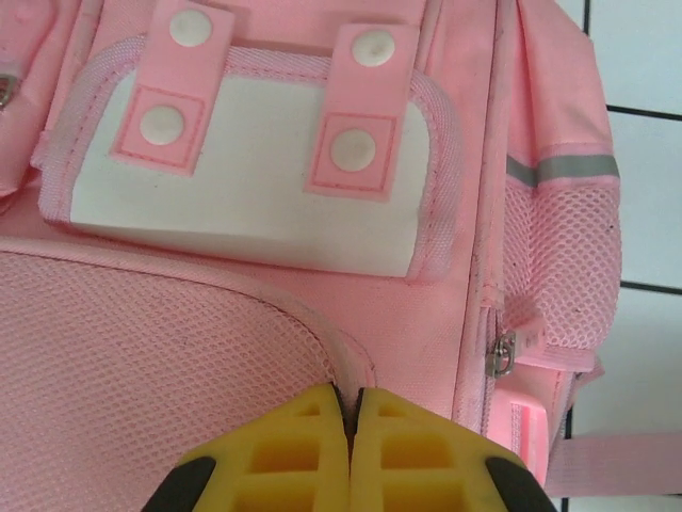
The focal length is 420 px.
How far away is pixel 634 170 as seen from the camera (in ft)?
0.765

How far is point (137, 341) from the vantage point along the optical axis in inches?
3.82

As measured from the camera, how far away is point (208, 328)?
0.319ft

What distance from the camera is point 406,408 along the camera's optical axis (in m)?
0.080

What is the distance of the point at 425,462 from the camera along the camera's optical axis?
2.81 inches

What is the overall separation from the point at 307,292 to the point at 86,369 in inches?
2.19

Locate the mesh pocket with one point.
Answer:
(139,352)

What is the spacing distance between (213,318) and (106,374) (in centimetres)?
2.8

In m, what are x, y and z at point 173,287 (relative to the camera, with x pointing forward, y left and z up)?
(0.099, 0.039, -0.007)

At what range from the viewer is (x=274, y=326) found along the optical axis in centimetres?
9.7

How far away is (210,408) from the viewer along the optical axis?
0.094 meters

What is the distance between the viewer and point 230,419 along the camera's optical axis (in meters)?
0.094

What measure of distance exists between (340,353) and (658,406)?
8.28 inches

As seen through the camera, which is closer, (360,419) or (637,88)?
(360,419)

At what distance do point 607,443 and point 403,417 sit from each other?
19.3 cm

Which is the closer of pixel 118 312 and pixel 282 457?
pixel 282 457

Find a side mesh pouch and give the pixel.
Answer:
(569,256)

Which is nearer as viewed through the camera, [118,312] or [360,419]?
[360,419]

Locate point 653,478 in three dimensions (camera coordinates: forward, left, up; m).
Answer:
(0.208, -0.157, -0.109)
